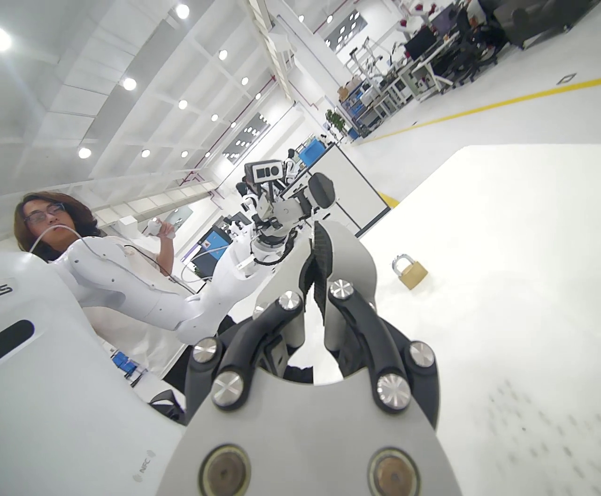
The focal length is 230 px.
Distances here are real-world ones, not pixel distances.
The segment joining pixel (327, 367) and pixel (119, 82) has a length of 4.273 meters.
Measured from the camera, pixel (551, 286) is 0.227 meters away.
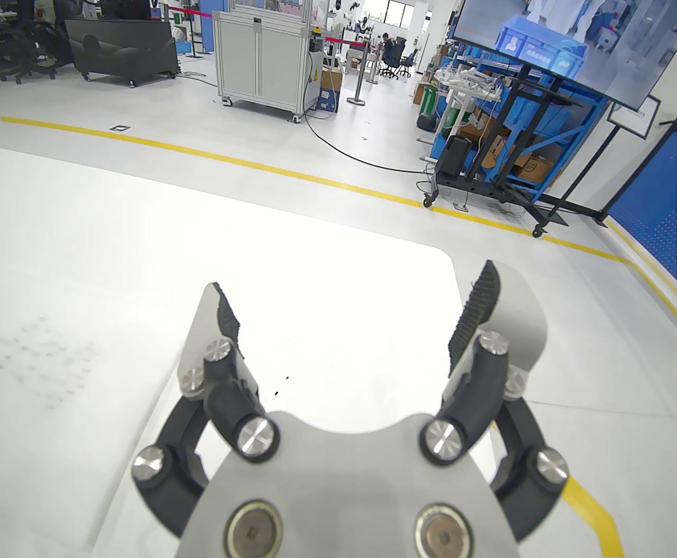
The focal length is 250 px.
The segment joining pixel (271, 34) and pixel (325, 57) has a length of 1.340 meters.
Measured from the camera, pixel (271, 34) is 2.303 meters away.
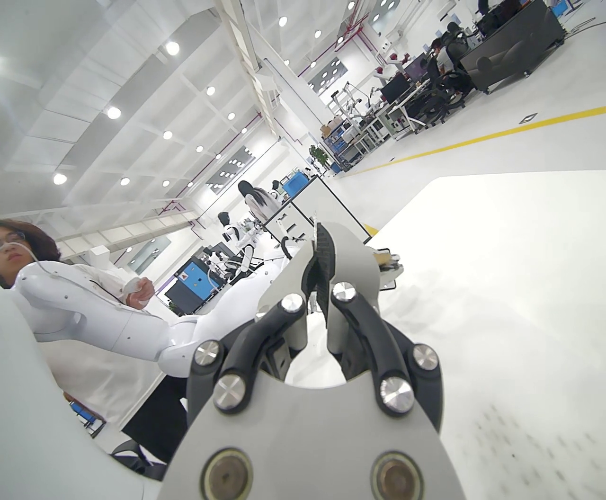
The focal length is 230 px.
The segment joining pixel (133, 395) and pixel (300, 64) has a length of 7.259 meters.
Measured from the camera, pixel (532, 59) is 2.506 meters away.
